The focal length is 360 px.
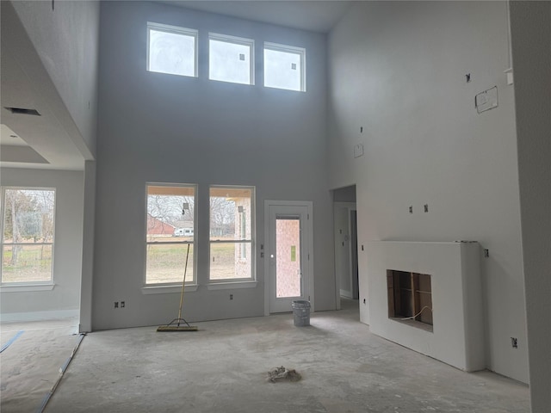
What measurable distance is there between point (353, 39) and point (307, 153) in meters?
2.24

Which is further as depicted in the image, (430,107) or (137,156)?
(137,156)

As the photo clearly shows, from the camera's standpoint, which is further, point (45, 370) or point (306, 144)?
point (306, 144)

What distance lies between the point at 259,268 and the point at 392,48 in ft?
14.1

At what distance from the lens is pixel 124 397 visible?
10.7 feet

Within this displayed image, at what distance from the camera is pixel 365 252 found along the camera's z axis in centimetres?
593

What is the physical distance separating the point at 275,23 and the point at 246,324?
5.72 m

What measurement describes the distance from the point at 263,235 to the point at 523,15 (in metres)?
5.85

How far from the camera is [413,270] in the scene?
4535 mm

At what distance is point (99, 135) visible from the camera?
5.88 m

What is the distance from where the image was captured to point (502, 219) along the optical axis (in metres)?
3.71

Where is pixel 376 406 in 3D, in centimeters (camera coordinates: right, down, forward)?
(86, 170, 303)

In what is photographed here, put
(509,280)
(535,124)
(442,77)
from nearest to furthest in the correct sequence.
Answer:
(535,124), (509,280), (442,77)

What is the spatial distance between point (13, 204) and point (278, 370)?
19.2 ft

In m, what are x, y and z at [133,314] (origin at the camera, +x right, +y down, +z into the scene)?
(-2.33, 1.77, 5.85)

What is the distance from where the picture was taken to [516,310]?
139 inches

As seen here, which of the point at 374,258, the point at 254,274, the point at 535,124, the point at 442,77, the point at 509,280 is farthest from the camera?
the point at 254,274

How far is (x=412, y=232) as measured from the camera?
4.93 meters

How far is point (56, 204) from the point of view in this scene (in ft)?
22.1

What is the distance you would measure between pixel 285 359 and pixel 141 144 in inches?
165

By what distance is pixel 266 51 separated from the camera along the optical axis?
7.18 m

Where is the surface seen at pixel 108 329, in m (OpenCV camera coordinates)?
(-2.64, 1.96, 5.66)

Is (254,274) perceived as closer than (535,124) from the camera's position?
No
